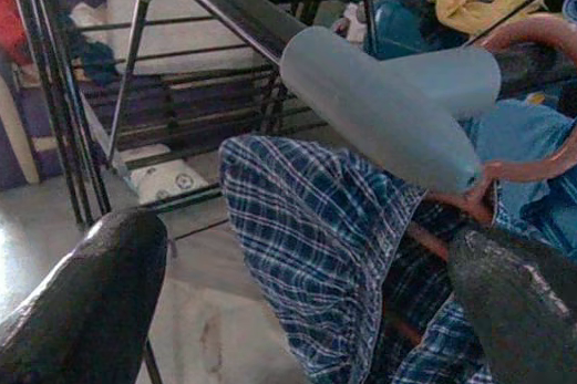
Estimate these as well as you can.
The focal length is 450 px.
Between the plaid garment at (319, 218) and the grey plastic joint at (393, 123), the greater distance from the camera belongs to the plaid garment.
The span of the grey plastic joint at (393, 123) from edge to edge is 0.9in.
